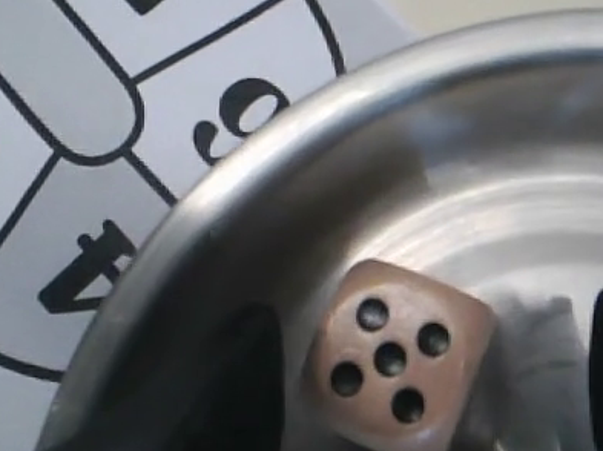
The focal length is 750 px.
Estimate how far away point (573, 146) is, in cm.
15.6
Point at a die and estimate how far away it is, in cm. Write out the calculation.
Pixel: (398, 350)
Edges: (360, 444), (429, 278)
Size in the image = sqrt((429 - 360)^2 + (444 - 278)^2) = 180 px
Actual size: about 3.0 cm
Depth = focal length * actual size / size in the image = 750 * 3.0 / 180 = 12.5 cm
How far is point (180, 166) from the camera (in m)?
0.173
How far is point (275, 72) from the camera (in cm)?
17.6
